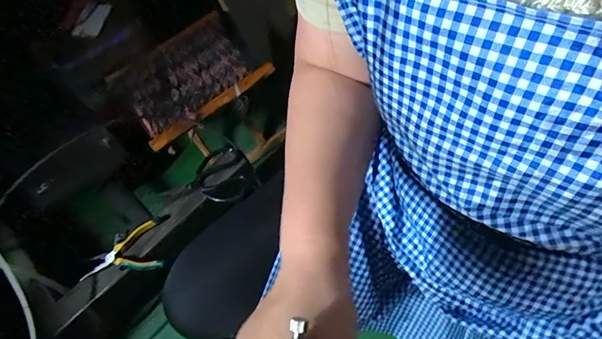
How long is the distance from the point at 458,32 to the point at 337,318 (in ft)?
0.569

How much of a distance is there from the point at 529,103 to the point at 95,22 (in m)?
0.992

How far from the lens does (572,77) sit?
0.575ft

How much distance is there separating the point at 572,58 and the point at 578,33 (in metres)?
0.012

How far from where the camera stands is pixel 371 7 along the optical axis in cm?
23.3

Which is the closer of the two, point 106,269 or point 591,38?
point 591,38

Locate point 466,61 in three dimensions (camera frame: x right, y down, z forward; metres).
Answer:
(0.089, -0.058, 0.200)

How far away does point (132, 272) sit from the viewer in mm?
807

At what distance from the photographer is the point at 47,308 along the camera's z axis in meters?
0.731

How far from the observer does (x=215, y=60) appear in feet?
2.930

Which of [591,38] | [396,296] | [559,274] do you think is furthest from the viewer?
[396,296]

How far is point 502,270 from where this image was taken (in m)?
0.373

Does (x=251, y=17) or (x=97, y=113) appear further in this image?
(x=251, y=17)

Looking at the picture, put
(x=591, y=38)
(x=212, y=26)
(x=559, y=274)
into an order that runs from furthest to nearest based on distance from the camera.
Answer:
(x=212, y=26) → (x=559, y=274) → (x=591, y=38)

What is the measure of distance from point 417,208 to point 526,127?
0.232 meters

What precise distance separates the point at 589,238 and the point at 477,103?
154 mm

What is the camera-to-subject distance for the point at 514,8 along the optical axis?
175 millimetres

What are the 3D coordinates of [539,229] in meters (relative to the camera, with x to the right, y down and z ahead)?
(0.178, 0.045, 0.278)

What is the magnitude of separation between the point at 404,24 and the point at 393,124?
8.8 centimetres

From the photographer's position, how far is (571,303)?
361 mm

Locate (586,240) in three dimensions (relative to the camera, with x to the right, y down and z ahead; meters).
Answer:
(0.209, 0.052, 0.273)

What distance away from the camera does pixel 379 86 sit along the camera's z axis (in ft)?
0.884

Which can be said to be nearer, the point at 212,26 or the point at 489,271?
the point at 489,271
